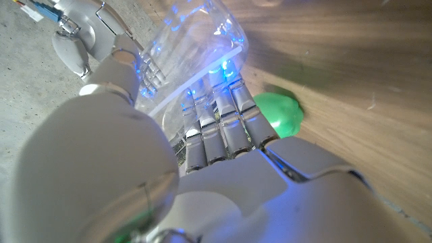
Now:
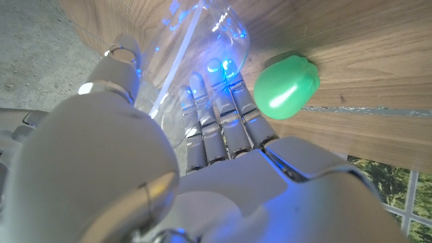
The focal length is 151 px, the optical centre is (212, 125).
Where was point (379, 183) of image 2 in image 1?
hidden
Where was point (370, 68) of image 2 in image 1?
[341, 139]
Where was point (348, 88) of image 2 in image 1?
[322, 141]
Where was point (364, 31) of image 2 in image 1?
[345, 115]
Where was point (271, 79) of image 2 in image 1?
[263, 107]
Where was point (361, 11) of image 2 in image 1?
[348, 101]
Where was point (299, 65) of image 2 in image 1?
[288, 109]
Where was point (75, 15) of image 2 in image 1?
out of view
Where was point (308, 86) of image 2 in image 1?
[288, 130]
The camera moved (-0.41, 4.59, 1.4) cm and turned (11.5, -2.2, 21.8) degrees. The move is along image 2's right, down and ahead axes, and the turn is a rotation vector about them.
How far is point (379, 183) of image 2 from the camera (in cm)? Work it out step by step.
Same point in image 1: hidden, so can't triangulate
Depth: about 35.9 cm
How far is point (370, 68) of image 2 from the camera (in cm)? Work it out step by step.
Same point in image 1: (341, 139)
Lens distortion: small, but non-square pixels can throw off triangulation
Depth: about 15.9 cm
